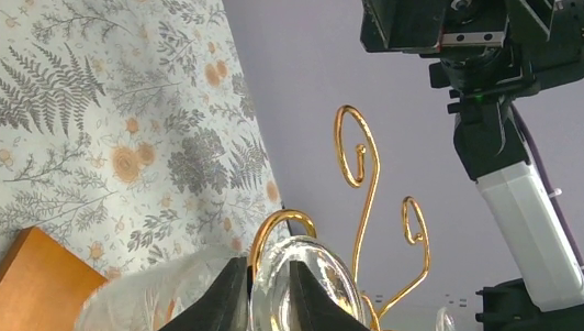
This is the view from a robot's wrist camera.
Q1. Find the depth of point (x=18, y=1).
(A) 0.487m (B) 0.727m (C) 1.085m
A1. (A) 0.487m

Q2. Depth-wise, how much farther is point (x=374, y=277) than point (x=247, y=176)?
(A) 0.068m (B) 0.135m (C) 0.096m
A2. (B) 0.135m

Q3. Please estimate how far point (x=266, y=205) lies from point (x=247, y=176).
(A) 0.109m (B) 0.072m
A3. (B) 0.072m

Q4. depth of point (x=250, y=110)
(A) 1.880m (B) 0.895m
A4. (B) 0.895m

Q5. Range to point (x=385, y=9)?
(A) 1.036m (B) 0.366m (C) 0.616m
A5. (B) 0.366m

